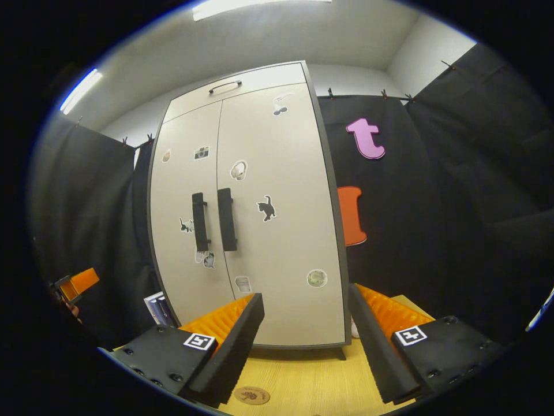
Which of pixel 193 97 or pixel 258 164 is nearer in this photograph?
pixel 258 164

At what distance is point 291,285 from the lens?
358 mm

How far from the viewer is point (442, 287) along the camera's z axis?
0.629 metres

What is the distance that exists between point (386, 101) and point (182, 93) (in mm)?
1139

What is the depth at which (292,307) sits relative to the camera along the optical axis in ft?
1.162

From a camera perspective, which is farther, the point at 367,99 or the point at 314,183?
the point at 367,99

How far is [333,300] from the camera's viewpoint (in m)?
0.338

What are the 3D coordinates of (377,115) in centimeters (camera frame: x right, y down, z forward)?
(56.6, -62.3, 84.0)

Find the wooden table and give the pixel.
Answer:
(304,381)

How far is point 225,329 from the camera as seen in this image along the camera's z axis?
3.37 inches

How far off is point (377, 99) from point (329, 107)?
356 mm

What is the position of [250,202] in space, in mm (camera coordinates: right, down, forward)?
(-56, -13, 388)

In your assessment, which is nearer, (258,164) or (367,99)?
(258,164)

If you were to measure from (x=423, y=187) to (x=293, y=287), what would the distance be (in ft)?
2.839

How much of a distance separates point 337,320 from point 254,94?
694mm

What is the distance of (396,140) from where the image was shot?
31.12 inches

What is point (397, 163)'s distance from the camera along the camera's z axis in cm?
77.8

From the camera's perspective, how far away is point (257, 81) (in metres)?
0.444
